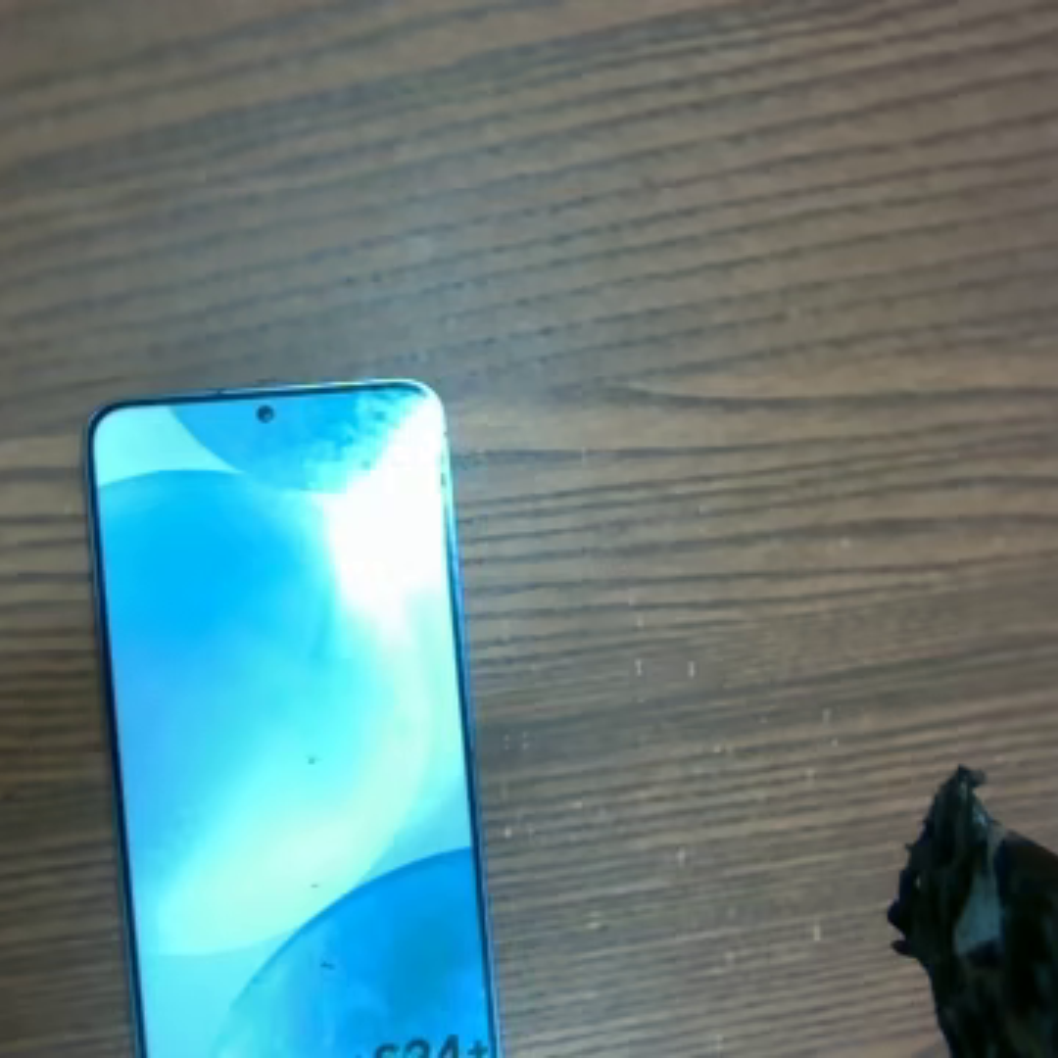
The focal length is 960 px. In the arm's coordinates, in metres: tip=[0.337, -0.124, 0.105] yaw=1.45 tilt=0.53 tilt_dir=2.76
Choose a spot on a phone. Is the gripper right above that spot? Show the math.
Phone: pixel (292, 739)
Where the gripper would land: (314, 713)
Gap right in the picture ~ -0.004 m
Gap up in the picture ~ -0.005 m
Picture right, in the arm's axes = (cos(yaw), sin(yaw)) = (cos(1.45), sin(1.45)) = (0.121, 0.993)
Picture up, in the arm's axes = (-sin(yaw), cos(yaw)) = (-0.993, 0.121)
Move = gap right * picture right + gap up * picture up = -0.004 * (0.121, 0.993) + (-0.005) * (-0.993, 0.121) = (0.004, -0.005) m
New position = tip + move = (0.337, -0.124) + (0.004, -0.005) = (0.341, -0.129) m
Distance to move = sqrt(0.004**2 + (-0.005)**2) = 0.006 m
Lined up (within 0.02 m)? 0.006 < 0.02, so yes
